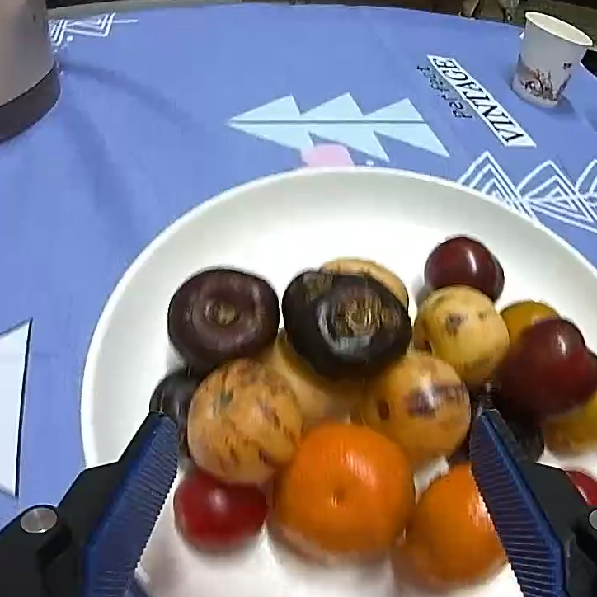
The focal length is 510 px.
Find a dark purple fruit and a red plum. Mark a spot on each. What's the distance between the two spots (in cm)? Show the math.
Dark purple fruit: pixel (347, 321), depth ≈ 17.5 cm
Red plum: pixel (548, 368), depth ≈ 17.3 cm
Offset across the image ≈ 7.7 cm
Depth offset = 17.5 − 17.3 = 0.2 cm
Distance = √(offset across the image² + depth offset²) = √(7.7² + 0.2²) = 7.7 cm
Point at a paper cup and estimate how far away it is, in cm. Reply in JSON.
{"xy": [551, 68], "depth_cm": 43.5}
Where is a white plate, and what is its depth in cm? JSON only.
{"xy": [323, 213], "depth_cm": 27.4}
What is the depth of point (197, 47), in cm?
44.5
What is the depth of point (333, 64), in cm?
45.4
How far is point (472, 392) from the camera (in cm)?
19.9
